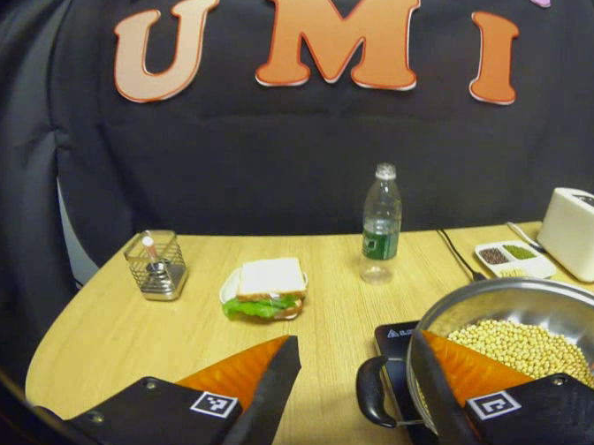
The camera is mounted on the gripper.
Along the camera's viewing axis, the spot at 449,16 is 0.387 meters out.
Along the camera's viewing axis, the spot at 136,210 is 0.769 meters out.
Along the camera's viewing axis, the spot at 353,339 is 0.366 meters out.
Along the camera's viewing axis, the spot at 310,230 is 0.737 meters out.
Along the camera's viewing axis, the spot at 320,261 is 0.565 meters out.
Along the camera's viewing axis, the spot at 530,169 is 0.546 meters out.
